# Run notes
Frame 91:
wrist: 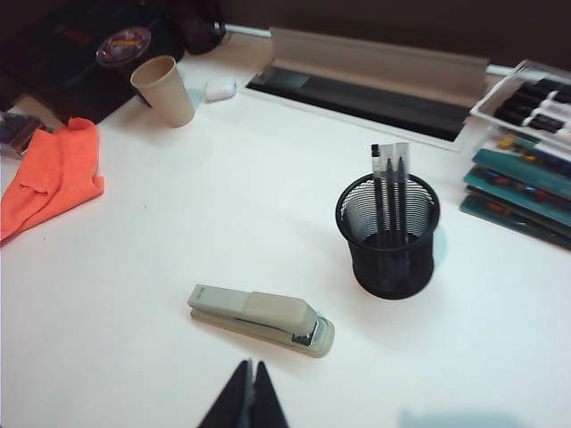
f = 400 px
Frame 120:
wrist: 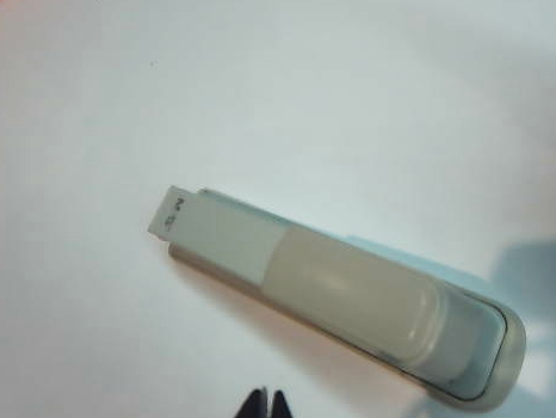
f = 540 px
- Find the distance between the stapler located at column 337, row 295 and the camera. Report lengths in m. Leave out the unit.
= 0.167
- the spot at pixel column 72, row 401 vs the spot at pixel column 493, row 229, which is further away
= spot at pixel column 72, row 401
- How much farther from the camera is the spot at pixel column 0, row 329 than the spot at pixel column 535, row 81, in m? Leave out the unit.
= 0.103
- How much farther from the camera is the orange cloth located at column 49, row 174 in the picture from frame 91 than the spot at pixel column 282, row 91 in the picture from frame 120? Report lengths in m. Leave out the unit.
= 0.393
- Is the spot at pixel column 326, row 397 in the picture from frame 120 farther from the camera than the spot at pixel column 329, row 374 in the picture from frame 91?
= no
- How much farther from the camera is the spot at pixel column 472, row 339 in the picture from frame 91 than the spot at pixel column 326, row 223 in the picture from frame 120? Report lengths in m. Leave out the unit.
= 0.128
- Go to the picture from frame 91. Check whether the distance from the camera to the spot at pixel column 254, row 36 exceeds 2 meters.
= no
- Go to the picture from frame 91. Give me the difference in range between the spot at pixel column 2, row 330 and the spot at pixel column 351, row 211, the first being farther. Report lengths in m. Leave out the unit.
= 0.140
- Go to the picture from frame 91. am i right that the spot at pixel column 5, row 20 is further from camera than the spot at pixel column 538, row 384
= yes
